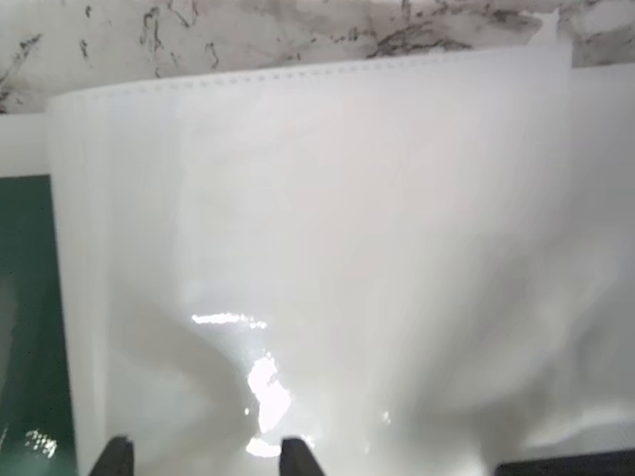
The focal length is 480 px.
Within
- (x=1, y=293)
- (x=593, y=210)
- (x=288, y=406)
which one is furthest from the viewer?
(x=593, y=210)

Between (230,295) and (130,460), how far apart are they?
0.135 feet

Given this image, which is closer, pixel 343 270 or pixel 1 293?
pixel 1 293

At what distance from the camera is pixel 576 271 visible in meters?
0.15

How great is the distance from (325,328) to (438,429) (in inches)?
1.54

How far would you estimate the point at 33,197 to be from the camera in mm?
100

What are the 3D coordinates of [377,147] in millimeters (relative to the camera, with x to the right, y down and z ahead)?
(14, -22, 128)

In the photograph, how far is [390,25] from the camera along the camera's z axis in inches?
5.30

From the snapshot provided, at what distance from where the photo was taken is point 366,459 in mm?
133

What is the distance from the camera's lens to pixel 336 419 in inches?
5.07

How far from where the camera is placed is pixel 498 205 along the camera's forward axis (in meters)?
0.14

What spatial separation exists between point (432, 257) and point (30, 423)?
10.7 cm

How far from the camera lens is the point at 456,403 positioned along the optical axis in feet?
0.46

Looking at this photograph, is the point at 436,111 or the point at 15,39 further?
the point at 436,111

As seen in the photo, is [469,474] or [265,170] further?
[469,474]

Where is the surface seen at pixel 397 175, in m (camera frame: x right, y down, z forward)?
(0.018, -0.015, 0.130)

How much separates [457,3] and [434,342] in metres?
0.09

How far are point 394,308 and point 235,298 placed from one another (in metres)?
0.04

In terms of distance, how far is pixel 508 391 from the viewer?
14.5 centimetres

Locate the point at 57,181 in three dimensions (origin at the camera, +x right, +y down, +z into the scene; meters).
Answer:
(-0.061, -0.012, 0.102)

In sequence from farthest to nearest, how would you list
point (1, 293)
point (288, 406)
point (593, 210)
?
1. point (593, 210)
2. point (288, 406)
3. point (1, 293)

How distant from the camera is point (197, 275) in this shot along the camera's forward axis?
114 millimetres

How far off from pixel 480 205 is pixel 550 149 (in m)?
0.03
